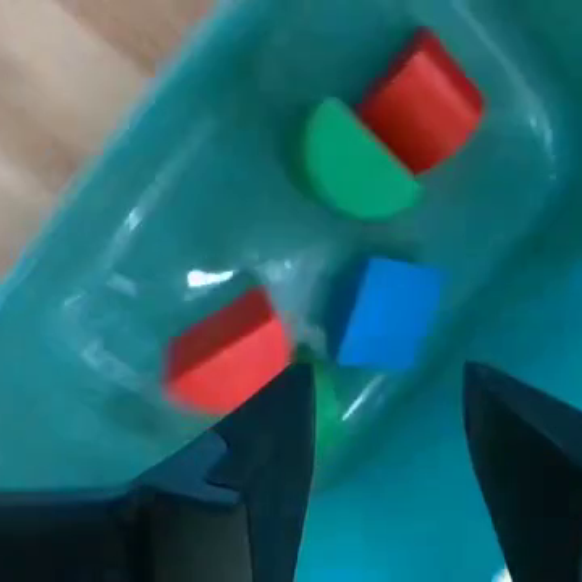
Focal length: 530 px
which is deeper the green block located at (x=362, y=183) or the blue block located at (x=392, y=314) the blue block
